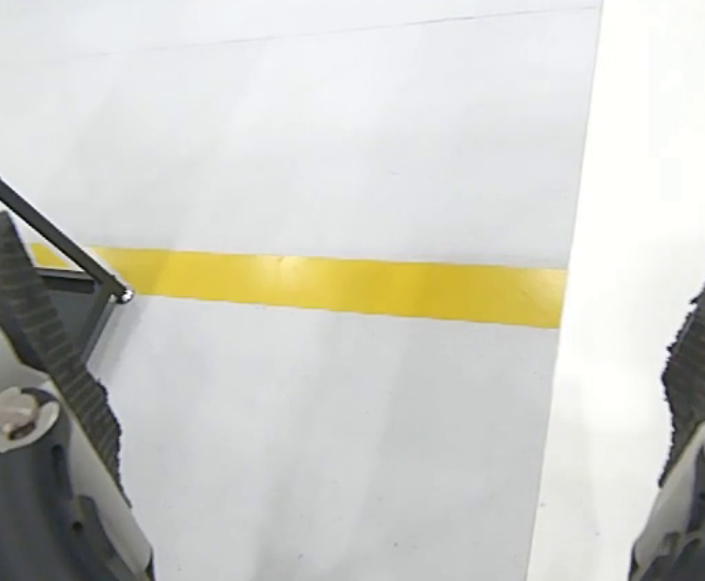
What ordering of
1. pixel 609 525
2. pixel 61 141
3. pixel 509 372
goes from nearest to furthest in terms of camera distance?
pixel 609 525 < pixel 509 372 < pixel 61 141

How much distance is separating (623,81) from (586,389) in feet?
0.508

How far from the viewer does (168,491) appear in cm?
98.0

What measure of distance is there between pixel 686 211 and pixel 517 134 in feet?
2.905

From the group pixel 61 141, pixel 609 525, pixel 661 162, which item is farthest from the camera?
pixel 61 141

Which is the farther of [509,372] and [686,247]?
[509,372]

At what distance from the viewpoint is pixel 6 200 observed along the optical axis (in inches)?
37.28

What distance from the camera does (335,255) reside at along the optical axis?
3.602ft

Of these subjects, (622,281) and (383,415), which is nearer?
(622,281)

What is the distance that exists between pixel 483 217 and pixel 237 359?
451mm

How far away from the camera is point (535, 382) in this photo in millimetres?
911

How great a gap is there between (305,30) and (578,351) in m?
1.324

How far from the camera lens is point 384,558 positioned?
2.785ft

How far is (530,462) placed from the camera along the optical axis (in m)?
0.855

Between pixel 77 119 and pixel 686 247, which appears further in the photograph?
pixel 77 119

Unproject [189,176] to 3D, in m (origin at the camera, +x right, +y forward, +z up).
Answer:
(-0.321, 1.295, 0.226)

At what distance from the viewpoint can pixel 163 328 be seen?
1.131 meters

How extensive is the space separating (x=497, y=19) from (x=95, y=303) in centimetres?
92.1

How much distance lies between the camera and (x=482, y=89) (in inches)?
46.19

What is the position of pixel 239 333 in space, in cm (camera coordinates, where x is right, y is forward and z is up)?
(-18.3, 108.0, -6.9)

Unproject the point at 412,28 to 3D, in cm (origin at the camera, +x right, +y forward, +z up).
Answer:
(12.2, 131.2, 53.9)

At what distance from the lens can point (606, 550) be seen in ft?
0.688

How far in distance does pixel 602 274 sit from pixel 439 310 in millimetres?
742
